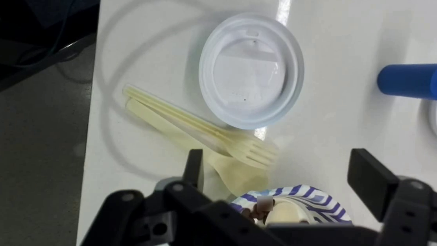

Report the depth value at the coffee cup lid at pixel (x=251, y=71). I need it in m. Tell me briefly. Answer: Close to 0.259 m.
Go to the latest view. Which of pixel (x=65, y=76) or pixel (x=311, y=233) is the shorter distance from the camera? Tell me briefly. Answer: Should be pixel (x=311, y=233).
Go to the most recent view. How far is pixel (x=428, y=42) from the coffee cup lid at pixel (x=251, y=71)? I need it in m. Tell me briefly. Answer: My estimate is 0.181 m.
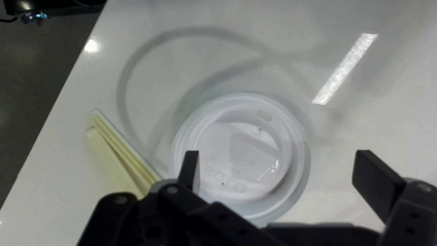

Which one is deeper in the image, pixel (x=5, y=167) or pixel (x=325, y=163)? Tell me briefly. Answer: Pixel (x=5, y=167) lies farther out.
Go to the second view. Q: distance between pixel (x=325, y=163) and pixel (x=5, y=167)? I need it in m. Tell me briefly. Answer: The distance is about 1.399 m.
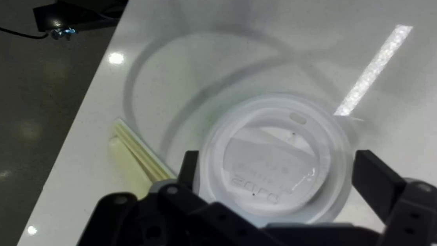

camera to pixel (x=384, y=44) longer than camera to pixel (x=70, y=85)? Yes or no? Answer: No
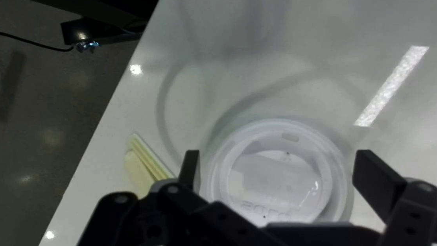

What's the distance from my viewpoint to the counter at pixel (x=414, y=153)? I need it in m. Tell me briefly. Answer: Close to 0.174 m.
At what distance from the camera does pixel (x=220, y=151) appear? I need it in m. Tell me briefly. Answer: Its depth is about 0.197 m.
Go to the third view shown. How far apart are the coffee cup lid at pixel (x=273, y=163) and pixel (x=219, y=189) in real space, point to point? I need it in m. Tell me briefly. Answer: Best guess: 0.041 m.
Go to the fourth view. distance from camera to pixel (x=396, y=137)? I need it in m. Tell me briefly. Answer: Estimated at 0.175 m.
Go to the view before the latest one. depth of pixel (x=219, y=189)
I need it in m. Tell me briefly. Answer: Maybe 0.197 m.
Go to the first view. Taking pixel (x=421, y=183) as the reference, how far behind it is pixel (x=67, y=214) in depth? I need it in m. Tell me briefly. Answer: 1.034 m, approximately.
